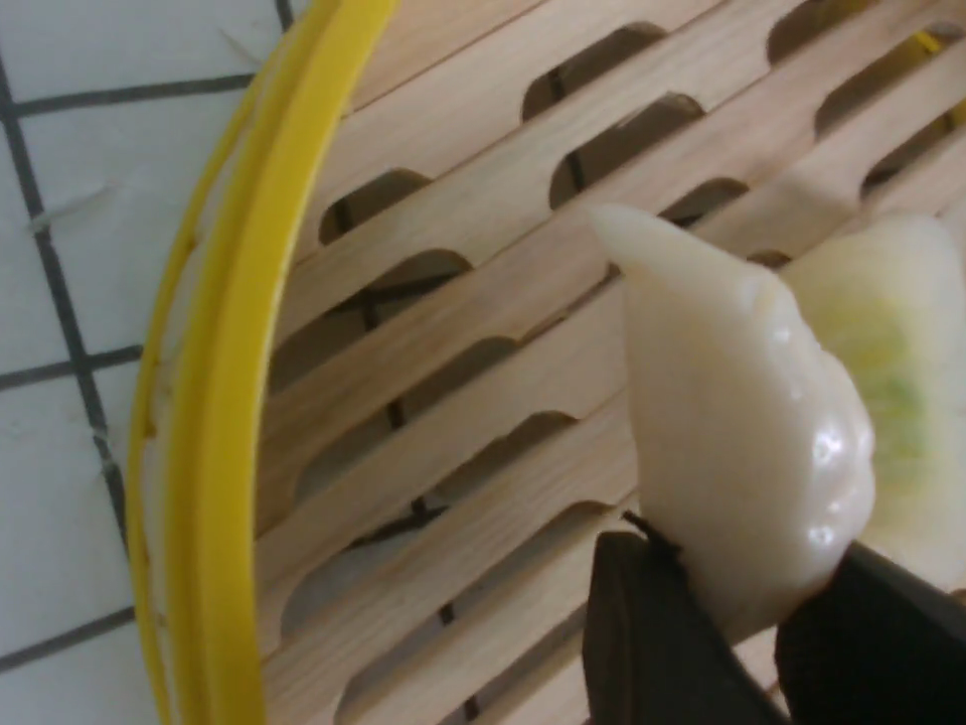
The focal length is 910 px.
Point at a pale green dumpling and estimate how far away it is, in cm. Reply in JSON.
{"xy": [915, 403], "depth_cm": 14.6}
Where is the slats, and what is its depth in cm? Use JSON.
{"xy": [491, 407], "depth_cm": 14.2}
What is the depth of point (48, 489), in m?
0.14
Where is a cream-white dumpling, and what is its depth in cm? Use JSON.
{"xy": [732, 432], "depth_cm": 10.2}
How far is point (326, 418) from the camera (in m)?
0.13
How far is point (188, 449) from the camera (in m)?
0.09
